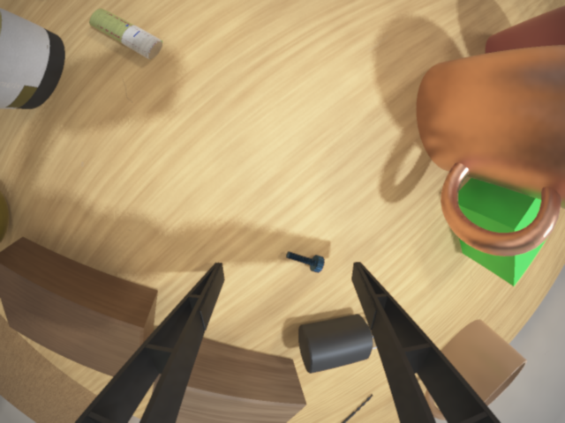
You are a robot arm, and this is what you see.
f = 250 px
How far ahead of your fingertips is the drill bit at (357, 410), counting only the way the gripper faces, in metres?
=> 0.026 m.
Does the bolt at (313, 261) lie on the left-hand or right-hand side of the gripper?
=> Right.
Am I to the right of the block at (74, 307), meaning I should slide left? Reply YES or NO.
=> YES.
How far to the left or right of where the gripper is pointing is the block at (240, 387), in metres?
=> 0.026 m left.
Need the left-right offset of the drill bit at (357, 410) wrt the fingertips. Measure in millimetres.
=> 81 mm right.
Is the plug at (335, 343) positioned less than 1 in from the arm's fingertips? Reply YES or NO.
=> NO.
